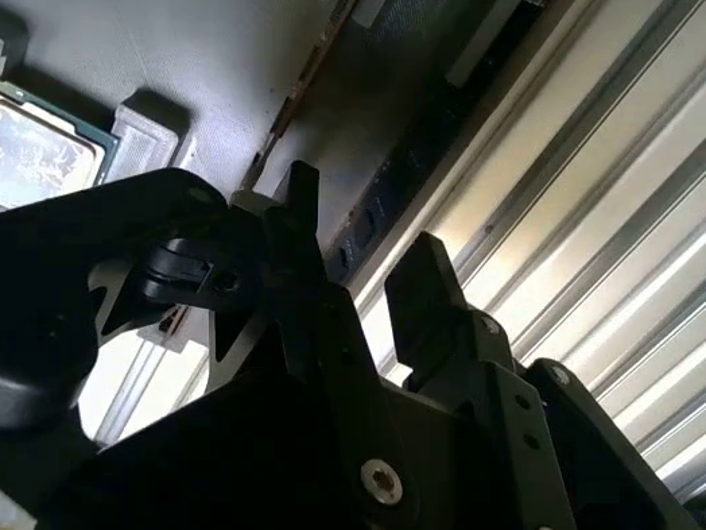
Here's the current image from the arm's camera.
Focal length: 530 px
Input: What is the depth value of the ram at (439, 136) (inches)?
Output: 5.4 in
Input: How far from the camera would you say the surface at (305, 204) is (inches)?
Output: 4.9 in
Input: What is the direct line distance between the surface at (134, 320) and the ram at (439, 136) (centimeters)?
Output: 8.6 cm
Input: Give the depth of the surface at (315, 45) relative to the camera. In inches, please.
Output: 5.4 in
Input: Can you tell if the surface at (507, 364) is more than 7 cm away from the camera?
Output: Yes
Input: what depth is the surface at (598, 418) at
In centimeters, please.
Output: 10.3 cm
